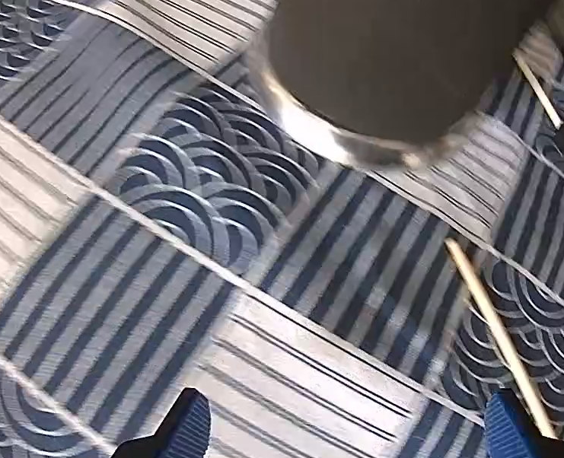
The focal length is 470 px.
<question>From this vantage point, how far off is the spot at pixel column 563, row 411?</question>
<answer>16.4 cm.</answer>
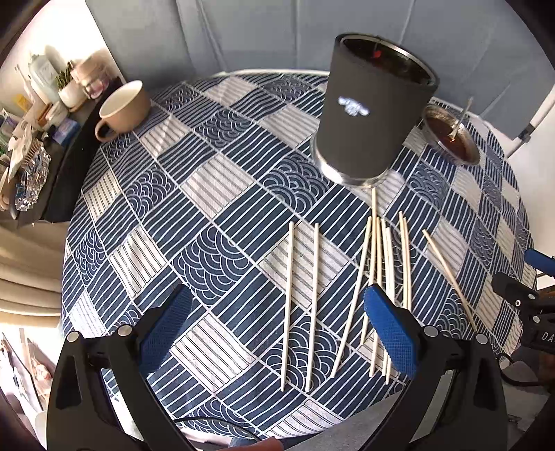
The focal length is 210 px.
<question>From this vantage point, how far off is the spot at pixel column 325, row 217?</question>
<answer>24.8 cm.</answer>
